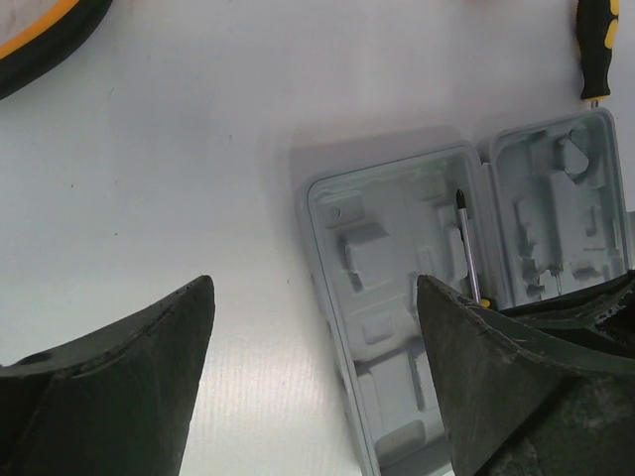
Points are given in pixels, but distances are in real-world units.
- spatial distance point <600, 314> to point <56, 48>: 255mm
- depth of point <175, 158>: 196mm
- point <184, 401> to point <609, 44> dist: 353mm
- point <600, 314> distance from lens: 158mm
